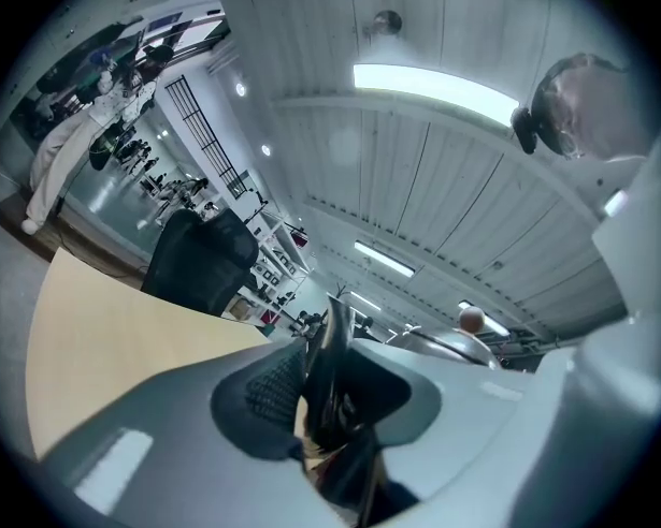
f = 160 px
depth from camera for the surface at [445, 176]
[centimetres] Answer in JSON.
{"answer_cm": 118.1}

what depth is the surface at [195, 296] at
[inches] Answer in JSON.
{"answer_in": 19.4}

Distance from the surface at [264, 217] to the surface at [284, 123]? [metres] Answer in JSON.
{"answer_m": 1.262}

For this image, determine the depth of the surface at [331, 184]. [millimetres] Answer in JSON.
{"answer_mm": 2150}

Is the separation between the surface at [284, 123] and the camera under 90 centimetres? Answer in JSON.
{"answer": false}

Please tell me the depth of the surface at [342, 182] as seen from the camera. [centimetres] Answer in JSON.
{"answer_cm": 202.4}

